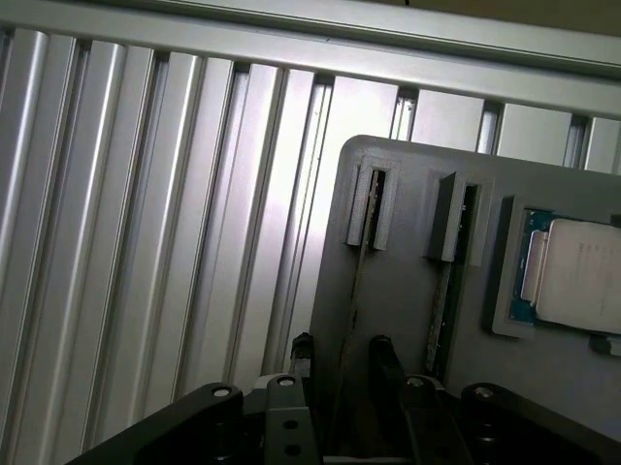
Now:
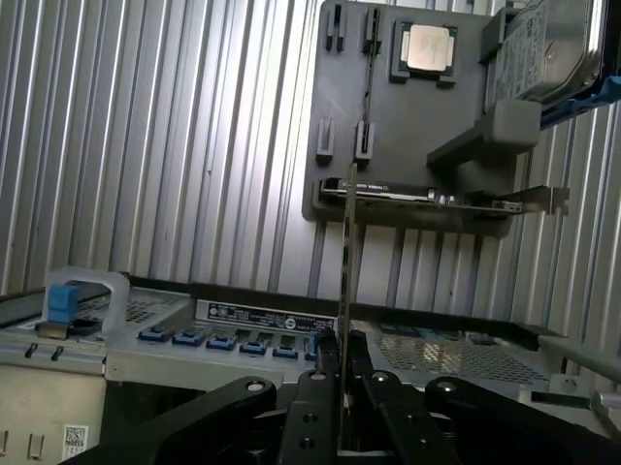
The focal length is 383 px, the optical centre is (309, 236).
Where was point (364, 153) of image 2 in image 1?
out of view
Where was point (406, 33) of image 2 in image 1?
[537, 235]
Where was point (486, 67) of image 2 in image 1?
out of view
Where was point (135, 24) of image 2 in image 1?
out of view
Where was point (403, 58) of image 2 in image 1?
[525, 294]
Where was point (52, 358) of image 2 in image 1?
out of view
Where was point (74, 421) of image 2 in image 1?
out of view
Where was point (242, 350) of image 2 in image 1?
out of view
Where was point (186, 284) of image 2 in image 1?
out of view
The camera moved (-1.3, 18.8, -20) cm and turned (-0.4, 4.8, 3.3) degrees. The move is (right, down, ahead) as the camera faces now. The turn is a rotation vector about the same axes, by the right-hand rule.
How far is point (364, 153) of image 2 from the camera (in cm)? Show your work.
Same point in image 1: out of view, so can't triangulate
Estimated depth ≈ 34.9 cm
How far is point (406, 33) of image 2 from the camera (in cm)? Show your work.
Same point in image 1: (537, 235)
Lens distortion: small
With the camera's turn undone = (537, 235) rotated by (0.4, -4.8, -3.3) degrees = (495, 221)
Disparity in y = 221 - 33 = 188 px
Pixels from centre = 221 - 236 = -15 px
Depth = (focal length * move down - pixels from centre * move ahead) / disparity = (383 * 18.8 - (-15) * (-20)) / 188 = (7200.4 - 300) / 188 = 6900.4 / 188 = 36.7 cm
